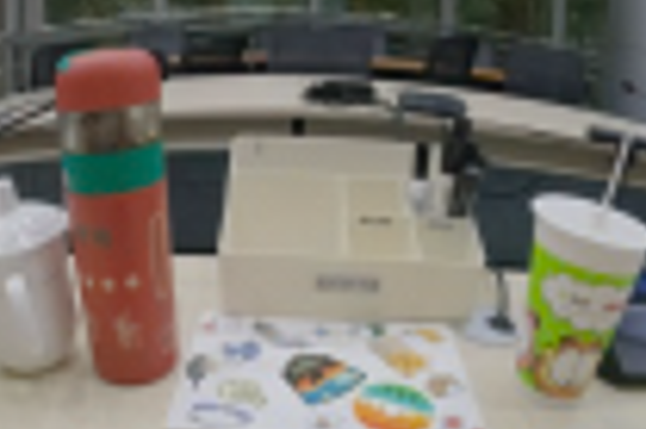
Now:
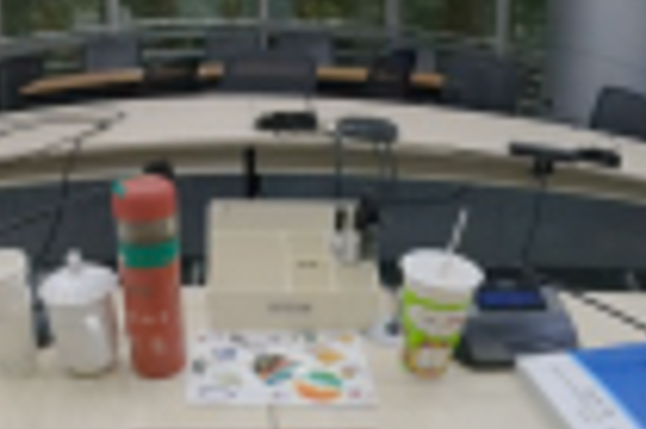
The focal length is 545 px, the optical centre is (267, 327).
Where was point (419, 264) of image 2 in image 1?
[562, 211]
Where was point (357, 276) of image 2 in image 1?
[447, 241]
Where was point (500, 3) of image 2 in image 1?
[556, 2]
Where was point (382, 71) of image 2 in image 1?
[440, 62]
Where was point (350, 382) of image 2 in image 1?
[443, 404]
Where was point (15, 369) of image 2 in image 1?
out of view
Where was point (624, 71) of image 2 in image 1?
out of view
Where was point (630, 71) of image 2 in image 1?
out of view
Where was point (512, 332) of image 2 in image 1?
out of view
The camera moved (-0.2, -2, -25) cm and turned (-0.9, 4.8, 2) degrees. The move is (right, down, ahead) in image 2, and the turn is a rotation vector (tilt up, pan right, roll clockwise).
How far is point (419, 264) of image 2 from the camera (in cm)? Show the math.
Match in image 1: (562, 211)
Lens distortion: too large to triangulate
Depth by eye ≈ 58.7 cm
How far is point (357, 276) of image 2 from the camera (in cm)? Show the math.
Match in image 1: (447, 241)
Lens distortion: too large to triangulate
Depth by eye ≈ 71.1 cm
